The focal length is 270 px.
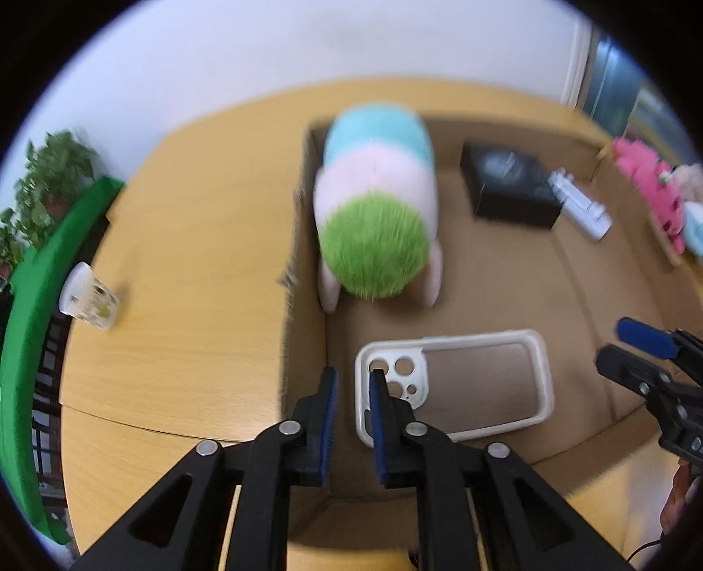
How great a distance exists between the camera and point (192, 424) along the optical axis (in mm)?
184

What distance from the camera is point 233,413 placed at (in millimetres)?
188

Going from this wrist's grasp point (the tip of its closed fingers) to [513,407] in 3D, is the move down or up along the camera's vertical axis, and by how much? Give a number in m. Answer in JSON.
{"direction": "down", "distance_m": 0.043}

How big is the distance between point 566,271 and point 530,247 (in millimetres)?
48

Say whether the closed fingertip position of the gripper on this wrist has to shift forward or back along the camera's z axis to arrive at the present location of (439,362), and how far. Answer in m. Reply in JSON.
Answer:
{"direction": "forward", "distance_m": 0.056}

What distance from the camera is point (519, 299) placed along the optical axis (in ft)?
0.671

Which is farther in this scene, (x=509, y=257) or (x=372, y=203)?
(x=509, y=257)

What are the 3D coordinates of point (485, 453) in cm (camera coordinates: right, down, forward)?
(3.9, 4.5, 6.4)

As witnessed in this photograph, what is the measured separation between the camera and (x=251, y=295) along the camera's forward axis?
23.7cm

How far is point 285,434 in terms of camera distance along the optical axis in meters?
0.074

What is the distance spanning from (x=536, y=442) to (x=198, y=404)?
27.6cm

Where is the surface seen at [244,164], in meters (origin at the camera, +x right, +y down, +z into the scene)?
(-0.170, -0.217, 0.354)

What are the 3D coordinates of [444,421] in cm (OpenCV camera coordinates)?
(6.3, 8.2, 16.7)

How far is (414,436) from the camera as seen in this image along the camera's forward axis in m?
0.075

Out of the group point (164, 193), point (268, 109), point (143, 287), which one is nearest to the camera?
point (143, 287)

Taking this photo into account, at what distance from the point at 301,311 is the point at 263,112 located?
1.844ft

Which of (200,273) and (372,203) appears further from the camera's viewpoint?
(200,273)

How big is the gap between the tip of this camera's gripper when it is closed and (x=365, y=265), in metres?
0.054

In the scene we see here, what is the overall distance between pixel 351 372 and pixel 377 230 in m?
0.107

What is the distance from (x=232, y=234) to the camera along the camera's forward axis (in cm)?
27.9

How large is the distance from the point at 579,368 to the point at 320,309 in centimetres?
22.9

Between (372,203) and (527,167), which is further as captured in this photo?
(527,167)

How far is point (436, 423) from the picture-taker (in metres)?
0.167

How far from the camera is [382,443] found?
0.076m

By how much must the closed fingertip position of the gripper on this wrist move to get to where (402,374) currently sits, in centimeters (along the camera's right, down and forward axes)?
(3.5, 1.6, 5.5)

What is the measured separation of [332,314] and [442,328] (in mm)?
87

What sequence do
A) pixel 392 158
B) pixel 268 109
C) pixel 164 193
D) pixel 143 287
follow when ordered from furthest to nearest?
pixel 268 109, pixel 164 193, pixel 143 287, pixel 392 158
